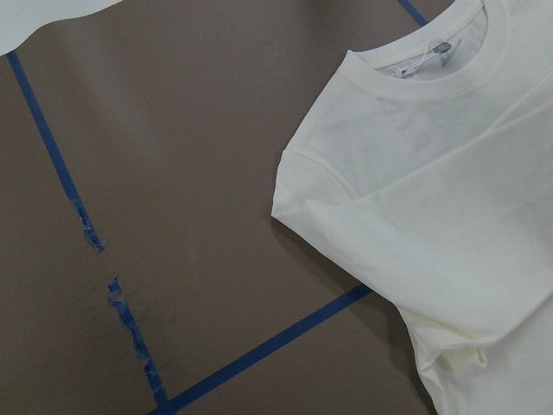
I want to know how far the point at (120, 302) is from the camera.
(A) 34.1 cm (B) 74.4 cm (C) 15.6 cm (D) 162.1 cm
A

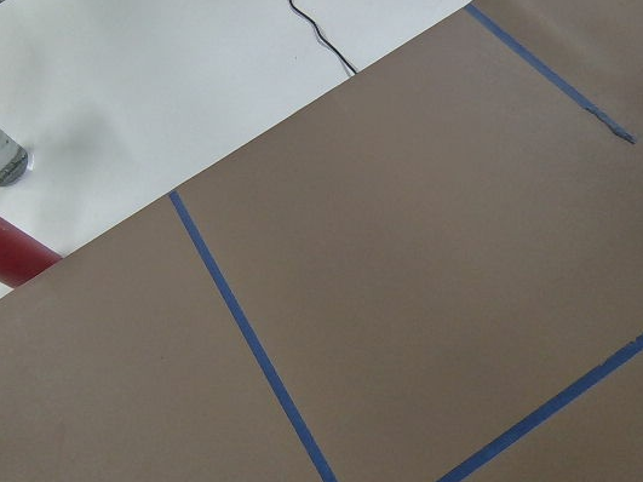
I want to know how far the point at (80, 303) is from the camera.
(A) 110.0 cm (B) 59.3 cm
B

